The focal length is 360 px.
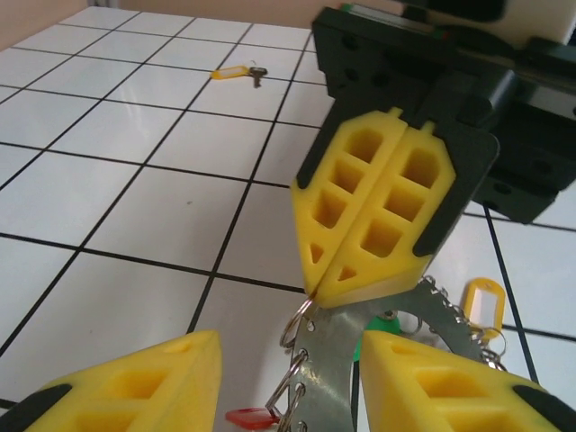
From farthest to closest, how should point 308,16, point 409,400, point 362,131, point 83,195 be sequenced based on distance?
1. point 308,16
2. point 83,195
3. point 362,131
4. point 409,400

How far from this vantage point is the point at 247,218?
0.279 meters

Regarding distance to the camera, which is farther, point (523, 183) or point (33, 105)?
point (33, 105)

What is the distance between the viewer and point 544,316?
227 mm

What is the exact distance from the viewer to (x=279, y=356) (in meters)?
0.204

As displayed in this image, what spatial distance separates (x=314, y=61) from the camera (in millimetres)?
489

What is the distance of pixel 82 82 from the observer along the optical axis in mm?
426

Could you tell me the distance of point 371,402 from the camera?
8.6 centimetres

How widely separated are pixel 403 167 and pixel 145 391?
3.59 inches

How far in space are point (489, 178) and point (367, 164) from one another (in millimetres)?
58

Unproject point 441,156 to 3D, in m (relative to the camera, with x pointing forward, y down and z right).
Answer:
(0.104, -0.018, 0.046)

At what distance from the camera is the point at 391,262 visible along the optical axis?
0.107m

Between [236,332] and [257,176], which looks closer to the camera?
[236,332]

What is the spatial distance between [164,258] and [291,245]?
0.297 feet

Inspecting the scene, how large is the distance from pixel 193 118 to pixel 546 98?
13.03 inches

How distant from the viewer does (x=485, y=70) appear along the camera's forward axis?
0.103 m

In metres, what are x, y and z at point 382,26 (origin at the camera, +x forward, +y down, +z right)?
(0.117, -0.064, 0.032)
